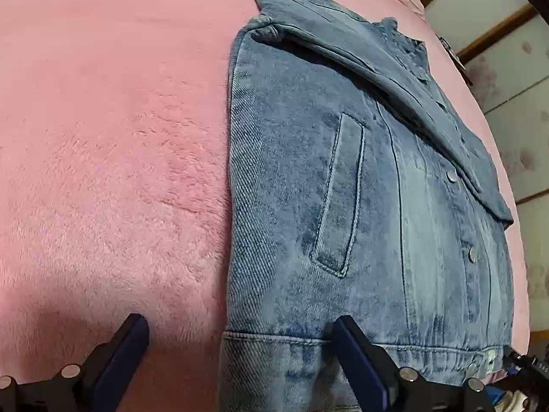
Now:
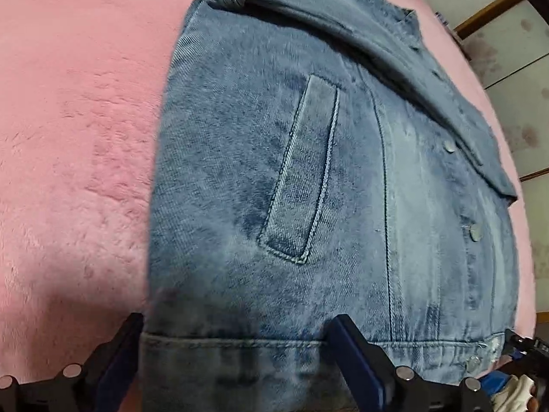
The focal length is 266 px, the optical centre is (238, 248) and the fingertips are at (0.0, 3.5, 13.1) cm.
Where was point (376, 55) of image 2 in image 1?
[392, 92]
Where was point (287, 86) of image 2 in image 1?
[325, 124]
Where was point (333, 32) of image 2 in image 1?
[358, 71]
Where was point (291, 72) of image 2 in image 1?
[327, 110]
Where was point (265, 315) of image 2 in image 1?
[318, 319]
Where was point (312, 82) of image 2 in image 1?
[343, 121]
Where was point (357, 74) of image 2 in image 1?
[376, 111]
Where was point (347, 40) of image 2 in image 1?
[369, 78]
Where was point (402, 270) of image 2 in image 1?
[415, 285]
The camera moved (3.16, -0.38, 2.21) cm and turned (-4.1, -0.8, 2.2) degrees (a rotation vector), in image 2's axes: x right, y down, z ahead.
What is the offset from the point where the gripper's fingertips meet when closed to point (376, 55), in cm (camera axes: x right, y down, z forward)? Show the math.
Same point in image 1: (392, 92)
Lens distortion: too large to triangulate
Depth by eye ≈ 17.5 cm
Right of the camera ≈ 13.1 cm
Down from the camera ≈ -18.3 cm
Offset = (right, down, depth) - fingertips = (13.1, -18.3, 17.5) - (0.0, 3.5, 13.1) = (13.1, -21.8, 4.4) cm
Between the fingers? no
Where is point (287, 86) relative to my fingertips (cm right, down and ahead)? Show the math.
Same point in image 1: (325, 124)
Lens distortion: too large to triangulate
Depth by eye ≈ 14.0 cm
Right of the camera ≈ 3.0 cm
Down from the camera ≈ -10.1 cm
Offset = (right, down, depth) - fingertips = (3.0, -10.1, 14.0) - (0.0, 3.5, 13.1) = (3.0, -13.6, 0.9) cm
Between the fingers? no
